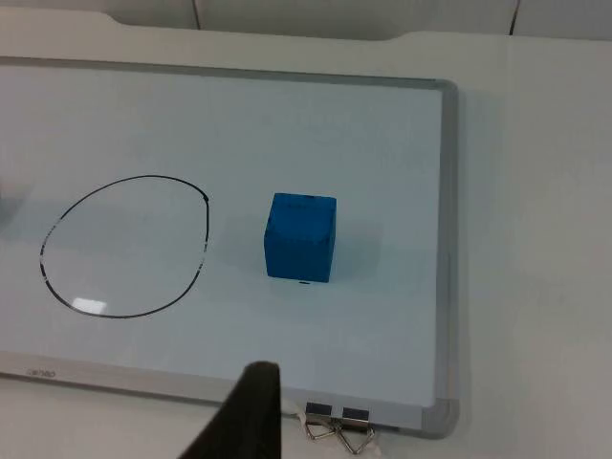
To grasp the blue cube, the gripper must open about 5.2 centimeters.
